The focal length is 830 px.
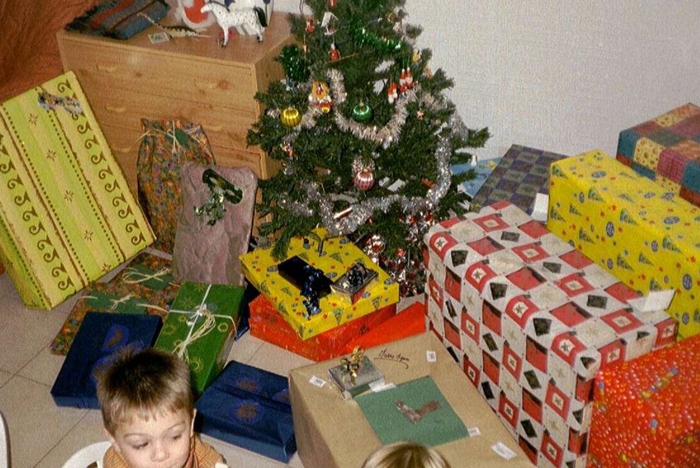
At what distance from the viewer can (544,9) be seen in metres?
3.22

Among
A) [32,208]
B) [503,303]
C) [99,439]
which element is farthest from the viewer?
[32,208]

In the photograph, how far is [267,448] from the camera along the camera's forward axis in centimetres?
277

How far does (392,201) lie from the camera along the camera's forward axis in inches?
124

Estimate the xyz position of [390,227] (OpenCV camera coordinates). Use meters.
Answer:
(0.15, -0.02, 3.18)

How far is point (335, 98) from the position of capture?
2.97 m

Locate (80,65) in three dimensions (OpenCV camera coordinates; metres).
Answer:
(-1.19, -0.74, 3.65)

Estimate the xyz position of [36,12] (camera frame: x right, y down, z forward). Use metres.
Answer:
(-1.44, -1.02, 3.78)

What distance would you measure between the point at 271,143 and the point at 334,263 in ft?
1.71

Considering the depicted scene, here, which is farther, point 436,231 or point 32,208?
point 32,208

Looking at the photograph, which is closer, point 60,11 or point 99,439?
point 99,439

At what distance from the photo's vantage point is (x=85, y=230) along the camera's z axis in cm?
367

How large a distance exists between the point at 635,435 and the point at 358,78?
156 cm

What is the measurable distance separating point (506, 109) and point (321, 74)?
0.94 m

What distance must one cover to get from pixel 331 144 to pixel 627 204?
106cm

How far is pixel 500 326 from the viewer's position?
2.45 meters

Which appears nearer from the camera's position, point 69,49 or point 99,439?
point 99,439

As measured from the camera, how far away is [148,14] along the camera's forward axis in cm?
361

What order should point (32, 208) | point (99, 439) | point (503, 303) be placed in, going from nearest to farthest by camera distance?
point (503, 303) → point (99, 439) → point (32, 208)

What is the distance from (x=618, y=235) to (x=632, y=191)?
149mm

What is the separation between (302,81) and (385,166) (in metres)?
0.43

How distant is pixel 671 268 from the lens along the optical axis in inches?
92.5

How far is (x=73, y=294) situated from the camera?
364cm
